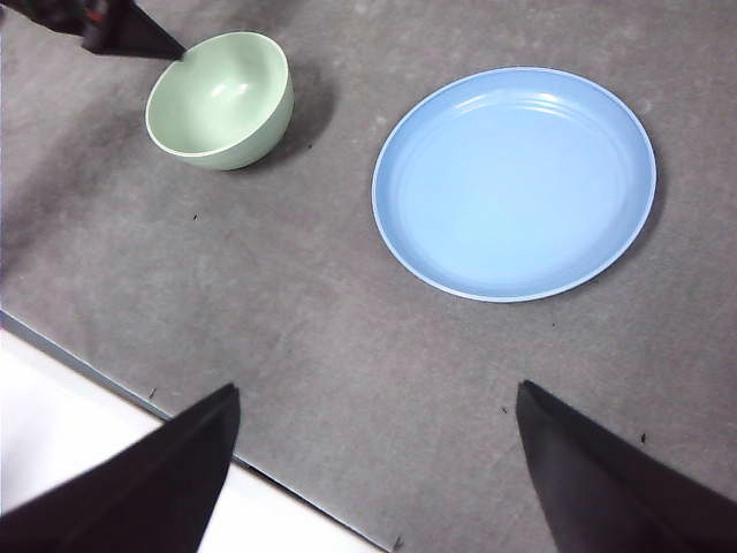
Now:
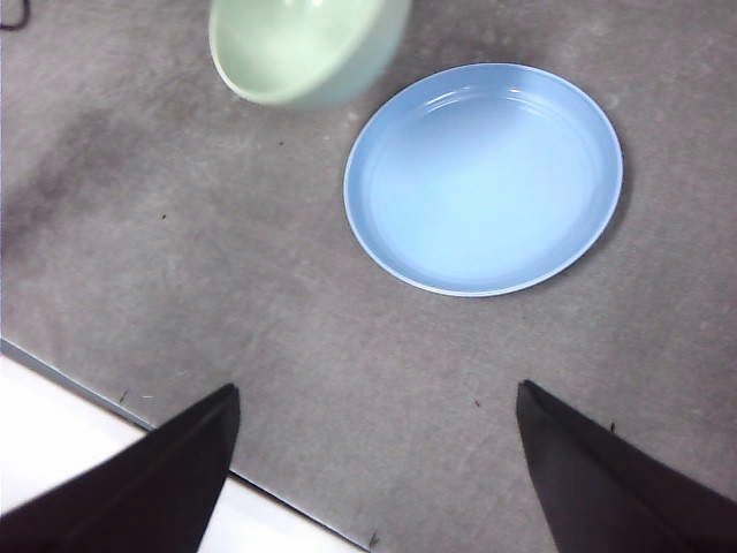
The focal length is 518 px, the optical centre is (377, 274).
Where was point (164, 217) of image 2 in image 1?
[195, 217]
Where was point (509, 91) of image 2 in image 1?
[540, 95]
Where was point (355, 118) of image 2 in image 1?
[383, 121]
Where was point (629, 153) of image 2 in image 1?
[663, 159]
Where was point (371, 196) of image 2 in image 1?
[399, 199]
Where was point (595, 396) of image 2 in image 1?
[626, 406]
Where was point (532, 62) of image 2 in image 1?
[563, 66]
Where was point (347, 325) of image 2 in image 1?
[373, 328]
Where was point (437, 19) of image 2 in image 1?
[467, 22]
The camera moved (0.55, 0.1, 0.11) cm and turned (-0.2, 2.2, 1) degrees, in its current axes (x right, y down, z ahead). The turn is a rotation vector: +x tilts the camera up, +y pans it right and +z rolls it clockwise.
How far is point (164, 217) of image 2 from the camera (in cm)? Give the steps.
Same point in image 1: (195, 217)
Lens distortion: small
With the camera's turn undone = (195, 217) rotated by (0.2, -2.2, -1) degrees = (171, 218)
Parallax in x = 171 − 164 = 7 px, too small to triangulate
Estimated depth ≈ 46.5 cm
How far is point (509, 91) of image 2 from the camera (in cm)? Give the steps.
Same point in image 1: (540, 95)
Lens distortion: small
With the camera's turn undone = (540, 95) rotated by (0.2, -2.2, -1) degrees = (515, 92)
Parallax in x = 515 − 509 = 6 px, too small to triangulate
Estimated depth ≈ 42.0 cm
